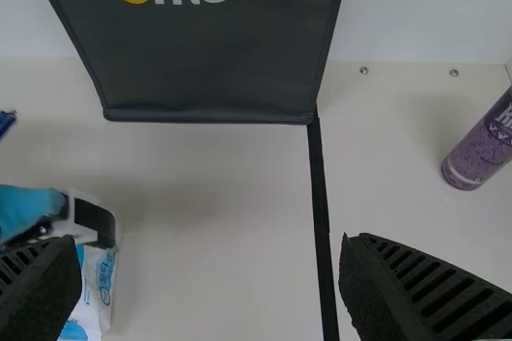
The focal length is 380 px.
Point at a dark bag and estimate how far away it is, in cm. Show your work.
Pixel: (220, 56)
Opposite edges: (81, 56), (327, 56)
Span in the image = 327 − 81 = 246 px
Physical span ≈ 28.9 cm
Depth = focal length × physical span / span in the image = 380 × 28.9 / 246 = 44.6 cm
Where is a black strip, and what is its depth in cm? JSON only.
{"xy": [317, 165], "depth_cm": 51.4}
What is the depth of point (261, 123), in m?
0.538
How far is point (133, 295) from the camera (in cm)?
43.8
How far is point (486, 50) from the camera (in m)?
0.578
